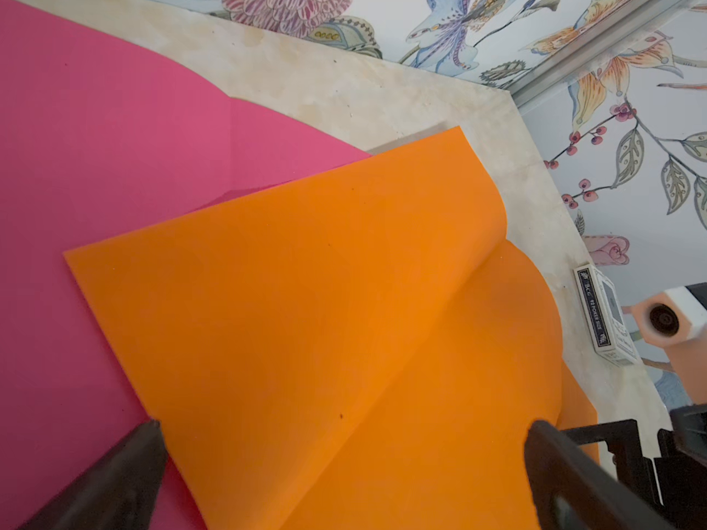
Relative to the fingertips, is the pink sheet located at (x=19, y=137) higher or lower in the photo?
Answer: In the photo, the pink sheet located at (x=19, y=137) appears higher than the fingertips.
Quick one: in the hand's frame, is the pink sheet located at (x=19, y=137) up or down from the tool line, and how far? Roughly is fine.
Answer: The up/down offset of the pink sheet located at (x=19, y=137) from the tool axis, in the gripper's own frame, is 6 centimetres up.
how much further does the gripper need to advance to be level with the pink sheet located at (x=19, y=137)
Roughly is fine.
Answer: The pink sheet located at (x=19, y=137) is 5 centimetres ahead.
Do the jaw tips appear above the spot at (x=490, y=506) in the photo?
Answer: Yes.
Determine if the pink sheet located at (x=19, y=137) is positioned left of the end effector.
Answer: Yes
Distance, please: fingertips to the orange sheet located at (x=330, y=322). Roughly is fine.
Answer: Roughly 6 centimetres.
